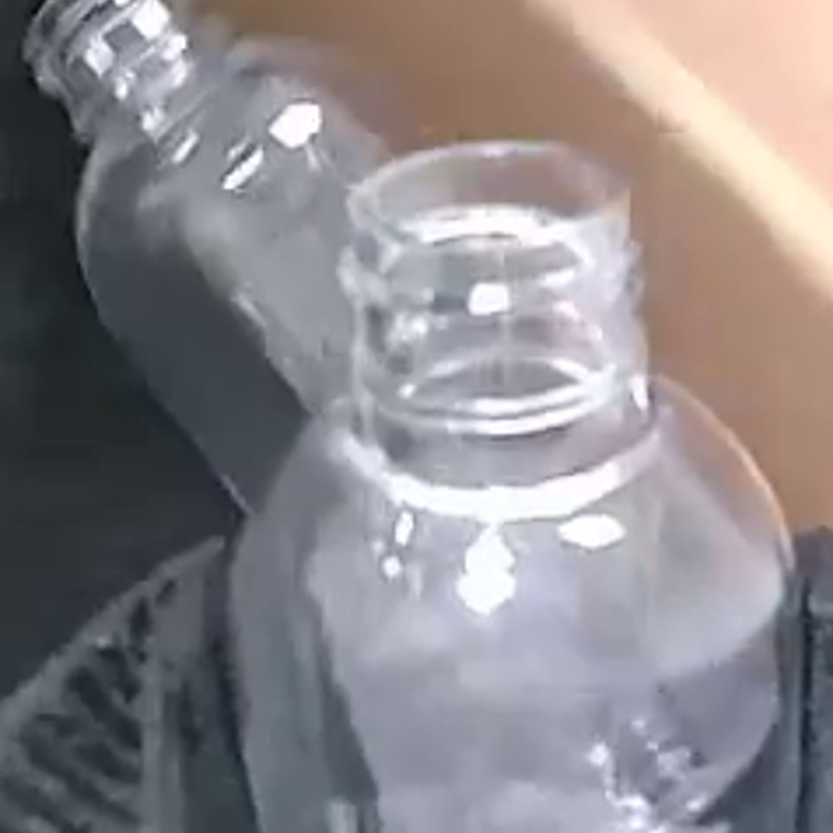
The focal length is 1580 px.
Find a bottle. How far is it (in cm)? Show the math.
Pixel: (512, 568)
Edge pixels: (239, 670), (778, 670)
Size in the image = 778 − 239 = 539 px
Physical size ≈ 3.8 cm
Depth = focal length × physical size / size in the image = 1580 × 3.8 / 539 = 11.1 cm
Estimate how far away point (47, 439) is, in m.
0.180
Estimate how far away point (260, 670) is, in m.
0.112
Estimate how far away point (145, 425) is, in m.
0.184
